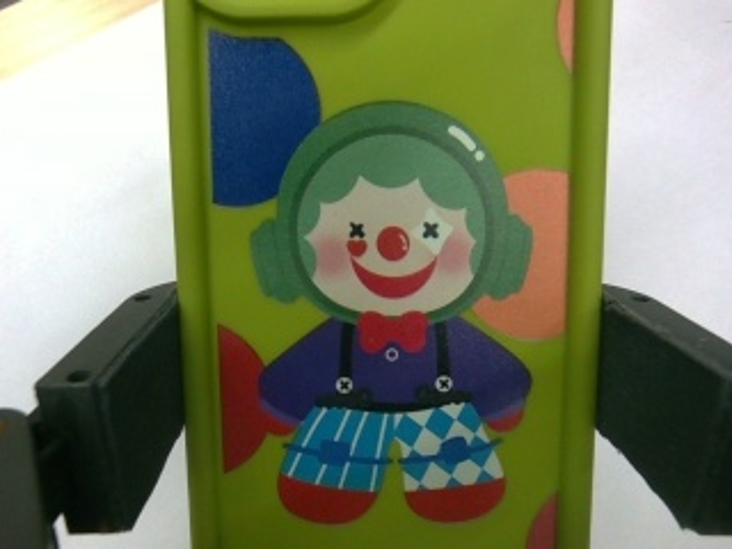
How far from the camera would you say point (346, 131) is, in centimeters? 7.6
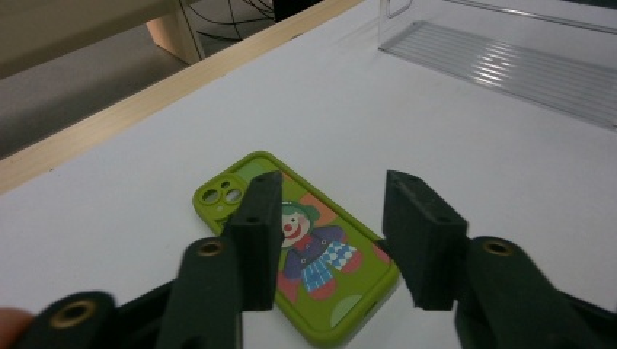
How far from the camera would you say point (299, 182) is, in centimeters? 24.3
